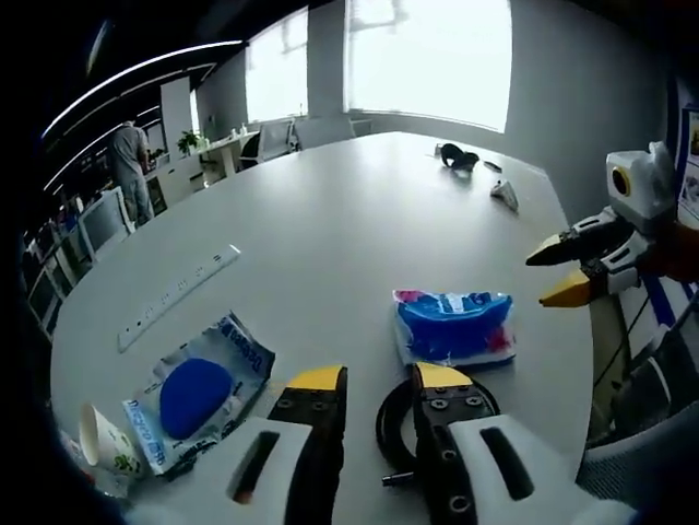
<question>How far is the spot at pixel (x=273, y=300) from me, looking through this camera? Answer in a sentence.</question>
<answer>The picture puts the spot at pixel (x=273, y=300) at a depth of 28 cm.</answer>
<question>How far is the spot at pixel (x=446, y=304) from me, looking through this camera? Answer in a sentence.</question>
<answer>The picture puts the spot at pixel (x=446, y=304) at a depth of 25 cm.</answer>
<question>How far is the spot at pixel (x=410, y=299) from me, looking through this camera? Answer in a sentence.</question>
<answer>The picture puts the spot at pixel (x=410, y=299) at a depth of 26 cm.</answer>
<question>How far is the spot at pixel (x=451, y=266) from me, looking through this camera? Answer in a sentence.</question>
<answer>The picture puts the spot at pixel (x=451, y=266) at a depth of 34 cm.</answer>
